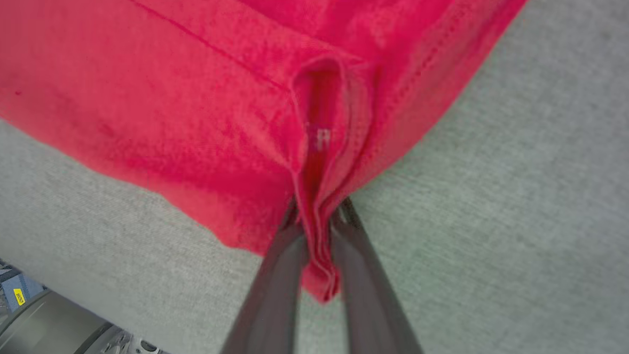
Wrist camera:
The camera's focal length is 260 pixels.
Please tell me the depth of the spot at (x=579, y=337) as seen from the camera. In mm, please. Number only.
101
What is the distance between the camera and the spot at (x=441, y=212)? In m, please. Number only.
0.093
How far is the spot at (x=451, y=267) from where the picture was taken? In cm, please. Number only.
9.9
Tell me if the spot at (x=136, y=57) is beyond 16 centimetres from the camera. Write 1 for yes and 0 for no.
0
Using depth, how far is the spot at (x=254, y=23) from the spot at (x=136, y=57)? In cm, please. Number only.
4.5
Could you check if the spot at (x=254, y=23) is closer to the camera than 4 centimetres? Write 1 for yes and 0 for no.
0
